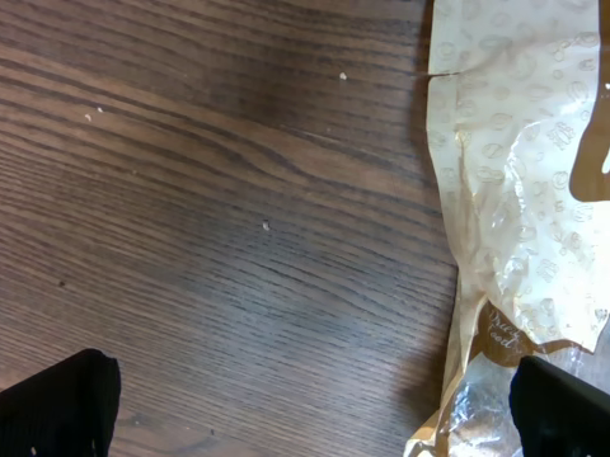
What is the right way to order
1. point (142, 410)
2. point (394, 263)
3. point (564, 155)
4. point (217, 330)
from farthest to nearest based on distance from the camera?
1. point (142, 410)
2. point (217, 330)
3. point (394, 263)
4. point (564, 155)

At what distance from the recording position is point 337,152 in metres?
0.15

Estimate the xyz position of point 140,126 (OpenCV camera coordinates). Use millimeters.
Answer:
(-63, -39, 159)

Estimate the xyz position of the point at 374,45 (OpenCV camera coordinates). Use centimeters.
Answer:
(2.3, -6.0, 13.5)

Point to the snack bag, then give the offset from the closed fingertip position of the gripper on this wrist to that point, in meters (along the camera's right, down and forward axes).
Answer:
[526, 178], offset (0.064, -0.048, 0.022)

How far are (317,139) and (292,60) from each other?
28mm

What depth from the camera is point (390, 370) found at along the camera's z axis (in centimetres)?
18.2

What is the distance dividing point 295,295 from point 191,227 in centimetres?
5.2

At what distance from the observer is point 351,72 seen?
140 mm

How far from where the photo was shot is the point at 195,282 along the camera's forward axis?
181 mm

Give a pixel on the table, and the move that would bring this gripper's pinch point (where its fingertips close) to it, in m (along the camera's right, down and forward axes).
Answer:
(156, 191), offset (-0.060, -0.049, 0.073)

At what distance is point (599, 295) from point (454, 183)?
2.20 inches

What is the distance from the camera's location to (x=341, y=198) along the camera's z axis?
0.514ft

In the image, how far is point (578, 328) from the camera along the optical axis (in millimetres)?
128

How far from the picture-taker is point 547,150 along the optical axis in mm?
115

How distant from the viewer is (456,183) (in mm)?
133

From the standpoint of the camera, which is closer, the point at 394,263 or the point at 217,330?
the point at 394,263

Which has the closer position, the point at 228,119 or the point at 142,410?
the point at 228,119
